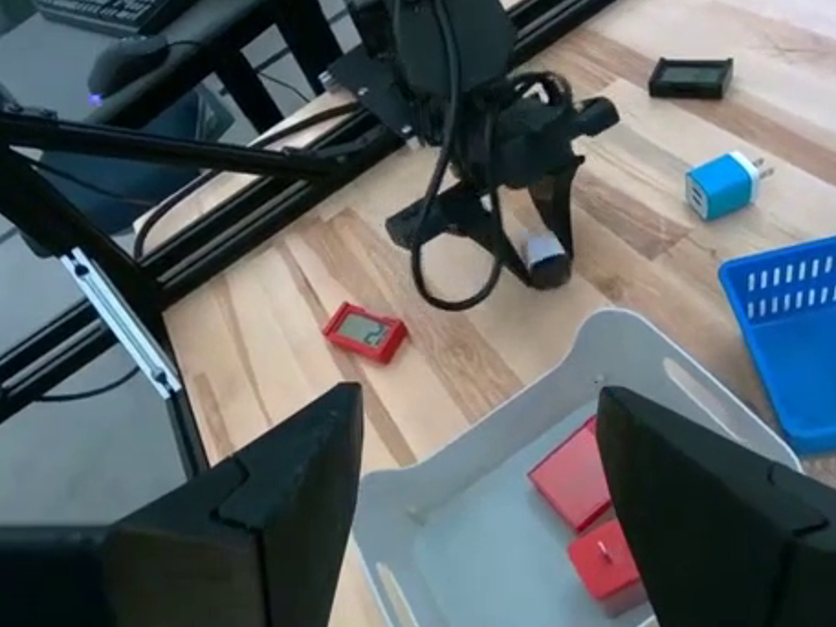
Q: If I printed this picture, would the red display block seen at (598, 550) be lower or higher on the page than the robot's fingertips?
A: lower
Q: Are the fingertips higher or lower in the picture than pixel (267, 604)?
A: higher
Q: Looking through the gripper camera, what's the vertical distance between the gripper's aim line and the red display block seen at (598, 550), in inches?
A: down 6.0 in
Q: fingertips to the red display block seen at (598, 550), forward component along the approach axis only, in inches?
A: ~5.1 in
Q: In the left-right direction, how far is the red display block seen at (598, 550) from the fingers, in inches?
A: right 2.8 in
